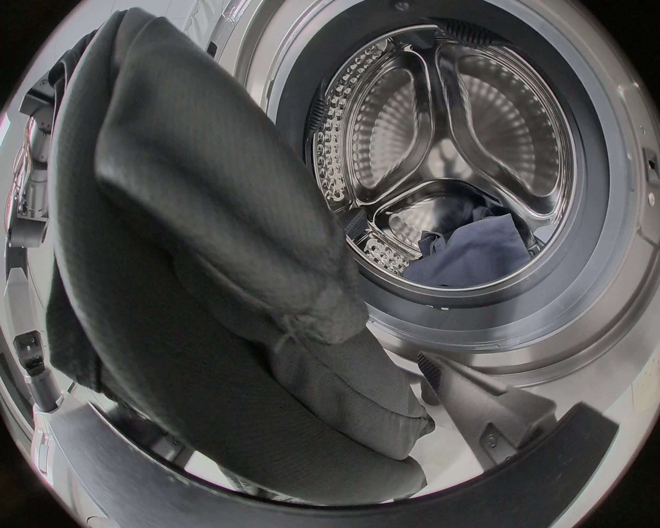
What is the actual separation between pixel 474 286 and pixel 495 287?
0.026 meters

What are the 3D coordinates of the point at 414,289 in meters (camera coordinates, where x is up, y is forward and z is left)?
(-0.036, 0.229, -0.114)

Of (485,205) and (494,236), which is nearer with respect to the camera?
(494,236)

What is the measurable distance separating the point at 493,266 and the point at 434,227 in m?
0.215

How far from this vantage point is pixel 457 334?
0.474ft

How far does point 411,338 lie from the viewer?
0.181 m

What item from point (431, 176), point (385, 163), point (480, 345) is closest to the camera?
point (480, 345)

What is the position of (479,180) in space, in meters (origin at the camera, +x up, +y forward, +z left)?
(0.159, 0.261, -0.284)

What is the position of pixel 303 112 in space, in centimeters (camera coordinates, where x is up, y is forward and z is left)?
(16.8, 16.0, 3.1)

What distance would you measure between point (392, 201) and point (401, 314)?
0.317 m

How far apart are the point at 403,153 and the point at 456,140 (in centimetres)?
11.5

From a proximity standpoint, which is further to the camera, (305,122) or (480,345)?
(305,122)

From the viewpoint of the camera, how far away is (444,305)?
0.193 meters

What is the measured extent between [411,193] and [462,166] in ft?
0.423

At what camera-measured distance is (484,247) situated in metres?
0.213

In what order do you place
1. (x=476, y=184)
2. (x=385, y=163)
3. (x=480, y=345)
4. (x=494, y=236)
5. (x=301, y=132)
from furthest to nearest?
(x=385, y=163) → (x=476, y=184) → (x=494, y=236) → (x=301, y=132) → (x=480, y=345)

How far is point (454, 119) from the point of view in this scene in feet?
0.737

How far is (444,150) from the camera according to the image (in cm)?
26.6

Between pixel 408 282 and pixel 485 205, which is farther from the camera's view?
pixel 485 205

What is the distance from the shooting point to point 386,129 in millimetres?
329

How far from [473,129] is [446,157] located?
7.8 cm

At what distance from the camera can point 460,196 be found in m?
0.314

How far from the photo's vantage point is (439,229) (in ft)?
1.283
